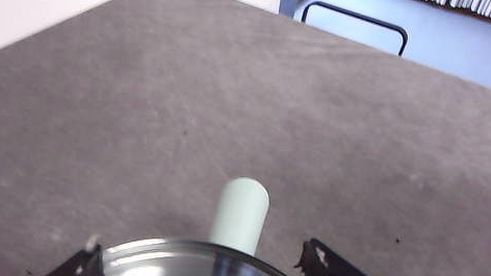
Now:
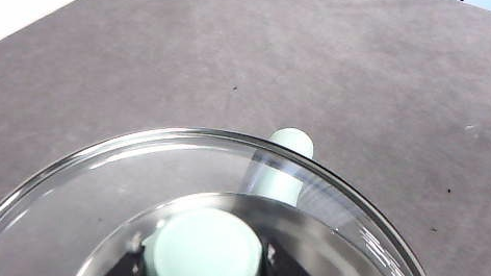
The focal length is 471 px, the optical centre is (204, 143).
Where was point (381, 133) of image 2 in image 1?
[330, 182]
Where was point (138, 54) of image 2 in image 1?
[85, 97]
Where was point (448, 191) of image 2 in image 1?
[397, 240]
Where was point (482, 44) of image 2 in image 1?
[422, 97]
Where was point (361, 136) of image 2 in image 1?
[311, 185]
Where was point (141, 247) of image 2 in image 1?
moved
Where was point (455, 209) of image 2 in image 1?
[404, 260]
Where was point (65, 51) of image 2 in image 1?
[5, 91]
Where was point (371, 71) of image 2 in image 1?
[319, 120]
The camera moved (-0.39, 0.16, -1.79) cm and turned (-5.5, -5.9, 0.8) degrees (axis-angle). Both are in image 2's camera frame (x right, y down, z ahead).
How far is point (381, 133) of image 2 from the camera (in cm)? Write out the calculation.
In image 1: (330, 182)
Lens distortion: small
With the camera's turn undone = (330, 182) rotated by (5.5, 5.9, -0.8) degrees = (383, 135)
Shift in x = 383 - 381 = 2 px, too small to triangulate
Depth by eye ≈ 49.6 cm
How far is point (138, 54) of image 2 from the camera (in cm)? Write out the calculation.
In image 1: (85, 97)
Lens distortion: small
With the camera's turn undone = (85, 97) rotated by (5.5, 5.9, -0.8) degrees = (133, 54)
Shift in x = 133 - 138 = -5 px, too small to triangulate
Depth by eye ≈ 58.2 cm
